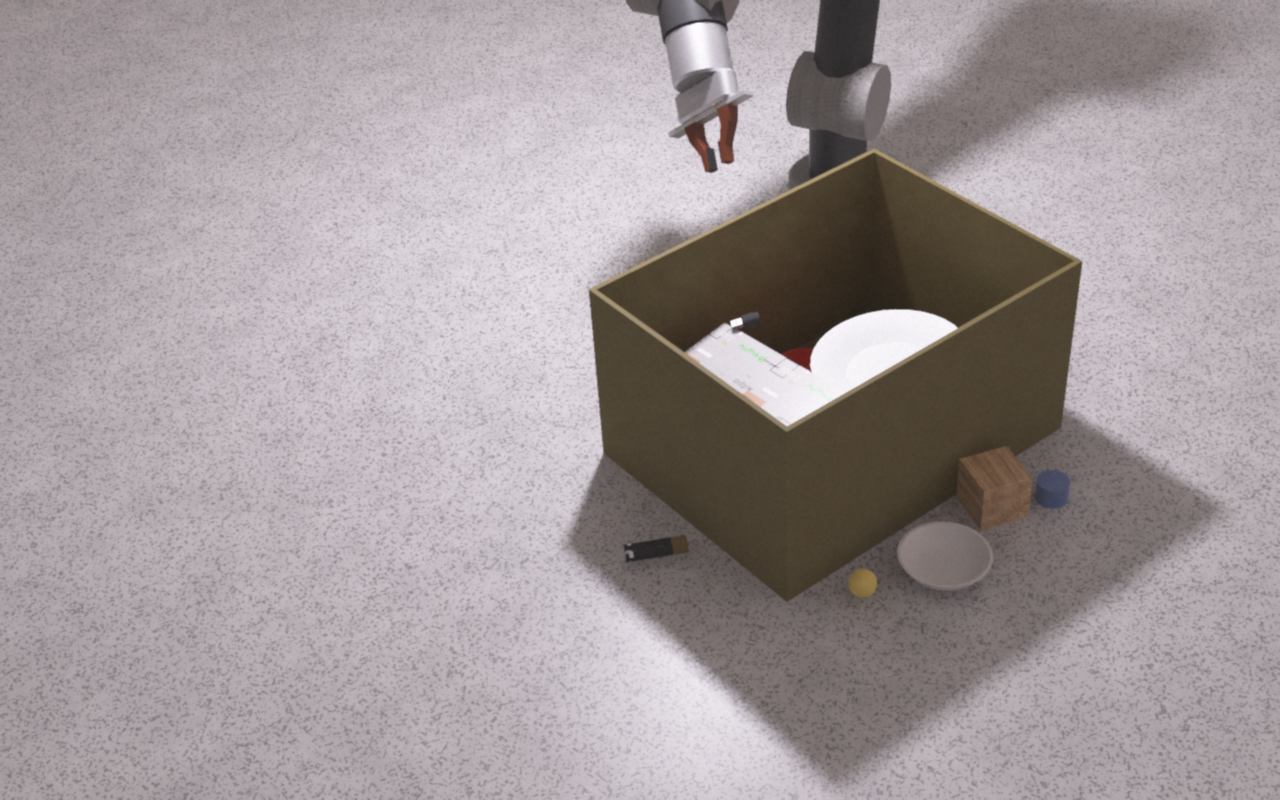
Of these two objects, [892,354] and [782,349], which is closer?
[892,354]

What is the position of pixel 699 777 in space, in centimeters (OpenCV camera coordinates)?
(5.3, 33.7, 154.7)

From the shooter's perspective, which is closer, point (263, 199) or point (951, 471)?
point (951, 471)

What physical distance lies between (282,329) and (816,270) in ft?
2.14

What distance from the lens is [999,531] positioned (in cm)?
176.9

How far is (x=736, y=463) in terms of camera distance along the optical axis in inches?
65.72

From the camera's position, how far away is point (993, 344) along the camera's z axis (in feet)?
5.64

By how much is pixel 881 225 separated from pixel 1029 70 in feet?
2.15

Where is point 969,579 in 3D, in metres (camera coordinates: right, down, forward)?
(0.325, 0.177, 1.710)

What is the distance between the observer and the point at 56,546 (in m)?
1.83

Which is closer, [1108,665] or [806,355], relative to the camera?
[1108,665]

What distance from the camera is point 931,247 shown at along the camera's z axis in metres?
1.93

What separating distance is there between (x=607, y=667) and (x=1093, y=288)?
817 mm

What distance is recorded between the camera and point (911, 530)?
174.3 centimetres

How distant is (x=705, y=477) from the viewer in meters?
1.73

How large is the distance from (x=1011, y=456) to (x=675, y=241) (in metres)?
0.61

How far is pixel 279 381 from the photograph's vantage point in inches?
79.88
